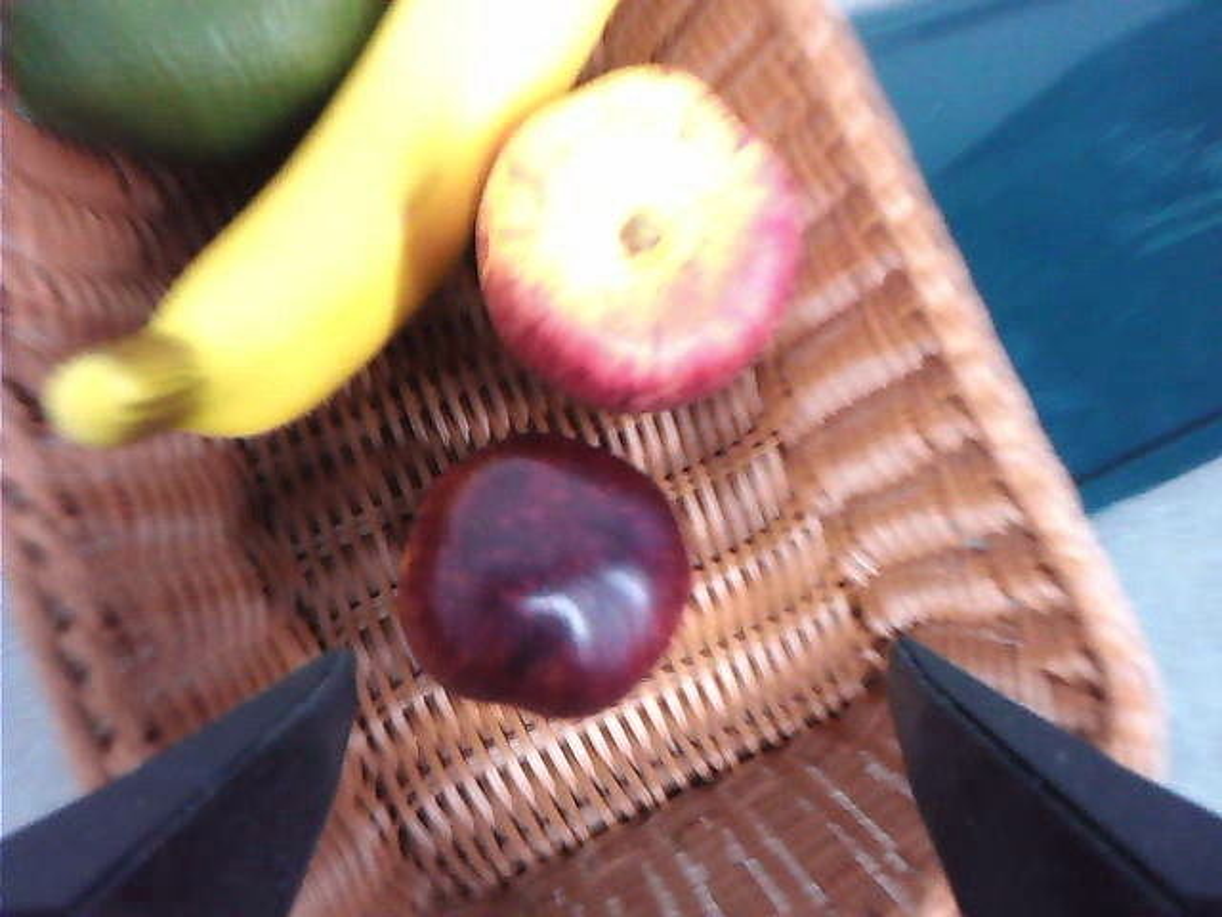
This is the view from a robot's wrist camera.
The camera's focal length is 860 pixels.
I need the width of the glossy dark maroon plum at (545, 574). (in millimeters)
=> Roughly 57 mm.
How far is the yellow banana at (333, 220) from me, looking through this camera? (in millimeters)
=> Roughly 181 mm.
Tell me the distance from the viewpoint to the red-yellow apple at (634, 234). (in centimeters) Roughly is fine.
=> Roughly 17 cm.
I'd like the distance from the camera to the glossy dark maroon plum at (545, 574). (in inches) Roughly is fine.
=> Roughly 6 in.
